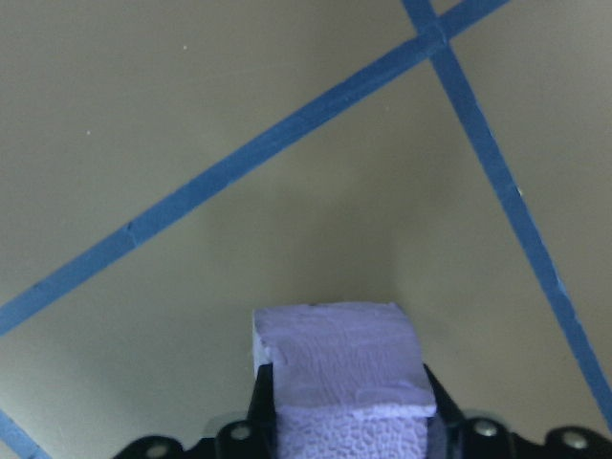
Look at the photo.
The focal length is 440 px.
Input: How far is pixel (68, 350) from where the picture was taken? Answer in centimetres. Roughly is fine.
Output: 19 cm
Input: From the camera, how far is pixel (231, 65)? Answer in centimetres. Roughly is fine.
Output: 17 cm
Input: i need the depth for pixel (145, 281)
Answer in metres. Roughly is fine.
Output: 0.18 m
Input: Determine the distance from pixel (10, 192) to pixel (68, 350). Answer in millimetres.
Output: 69 mm
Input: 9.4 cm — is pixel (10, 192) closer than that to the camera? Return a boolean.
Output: false
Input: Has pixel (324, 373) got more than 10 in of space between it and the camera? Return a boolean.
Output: false
